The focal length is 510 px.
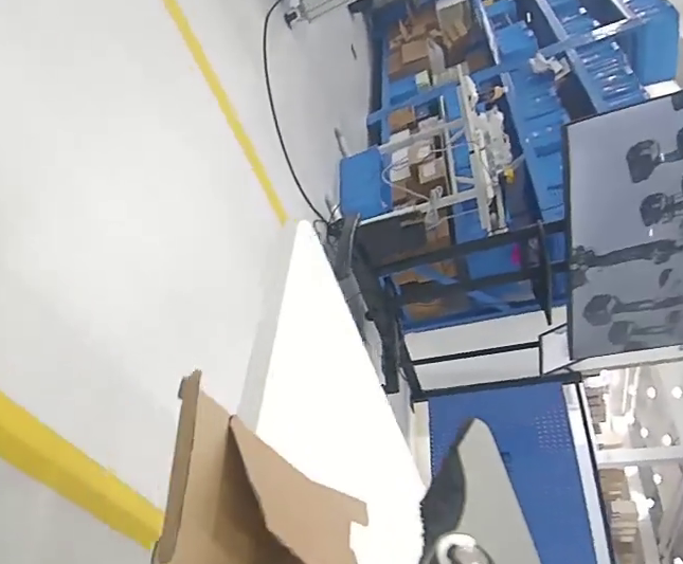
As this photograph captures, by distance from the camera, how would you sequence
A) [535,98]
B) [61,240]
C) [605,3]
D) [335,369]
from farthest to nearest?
[605,3] → [535,98] → [61,240] → [335,369]

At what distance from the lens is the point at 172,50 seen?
1.633 meters

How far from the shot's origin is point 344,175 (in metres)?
3.423

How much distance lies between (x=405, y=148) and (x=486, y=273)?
4.246 ft

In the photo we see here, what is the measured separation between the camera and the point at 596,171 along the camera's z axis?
2359mm

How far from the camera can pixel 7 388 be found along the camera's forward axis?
73.3cm

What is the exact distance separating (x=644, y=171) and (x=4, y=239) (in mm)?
2305

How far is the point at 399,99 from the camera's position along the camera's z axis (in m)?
4.930

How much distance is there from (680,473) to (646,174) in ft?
14.833

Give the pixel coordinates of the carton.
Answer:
(257, 530)

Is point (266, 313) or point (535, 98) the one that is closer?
point (266, 313)

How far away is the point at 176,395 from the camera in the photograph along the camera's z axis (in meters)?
1.215

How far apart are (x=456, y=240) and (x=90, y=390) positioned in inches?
101.92

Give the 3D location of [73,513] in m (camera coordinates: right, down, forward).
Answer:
(-0.470, 0.409, 0.780)

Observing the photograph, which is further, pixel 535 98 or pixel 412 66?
pixel 412 66

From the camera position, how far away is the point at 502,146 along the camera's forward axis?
304.9cm

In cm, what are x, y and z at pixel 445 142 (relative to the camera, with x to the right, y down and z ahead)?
(61.9, -85.2, 370.2)

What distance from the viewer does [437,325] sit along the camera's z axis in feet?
12.275
